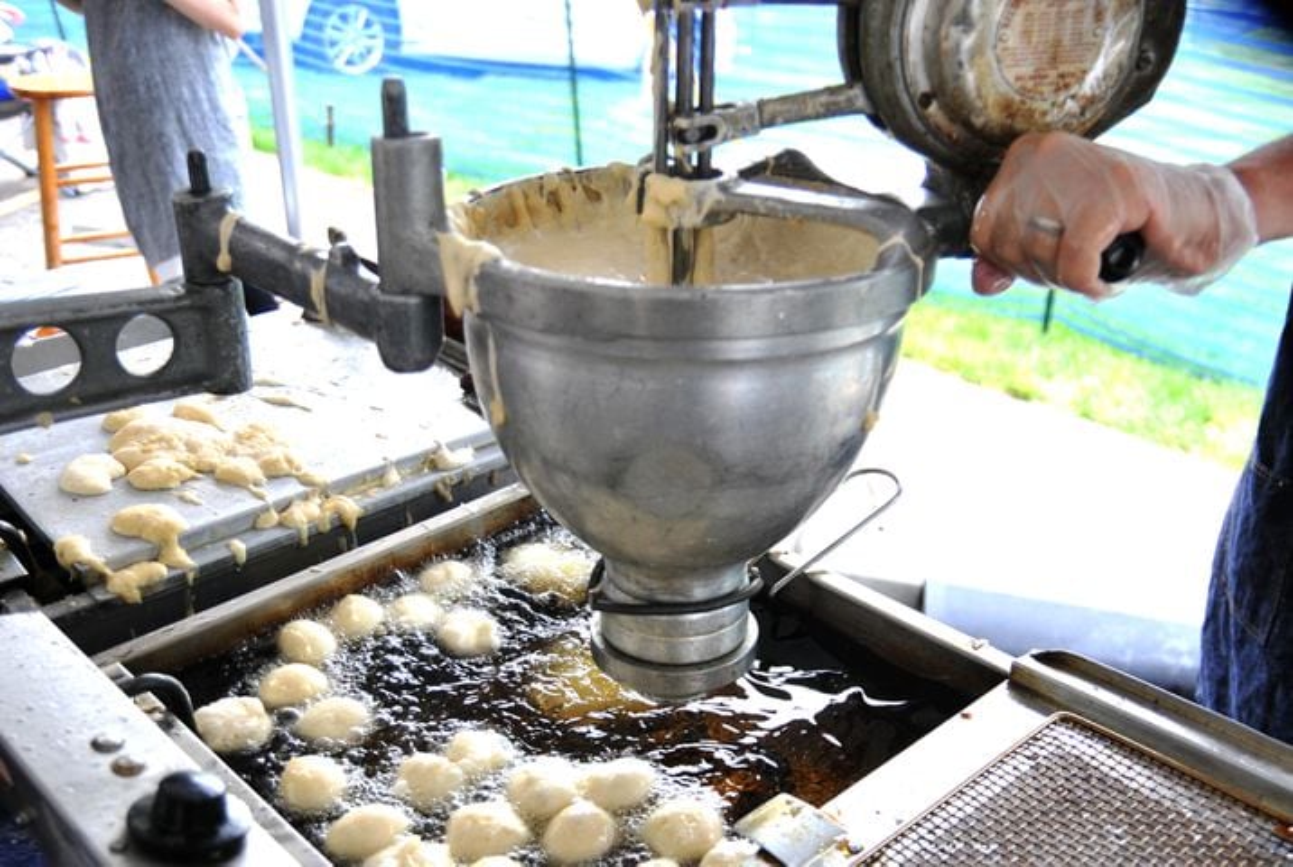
Input: Find the depth of the metal funnel at (681,398). In cm, please.
Output: 89.3
Input: which is deeper the surface at (835,694) or the clear plastic glove at (1100,208)
Output: surface at (835,694)
Input: At what distance from the camera does the surface at (1042,163) appear? In cm, please.
Output: 98.3
Input: how far away is the surface at (898,636) from the camera in this shot
In cm, please.
Output: 134.8
Input: how far away is the surface at (215,656) from the camera in this shot
In cm, please.
Output: 137.3
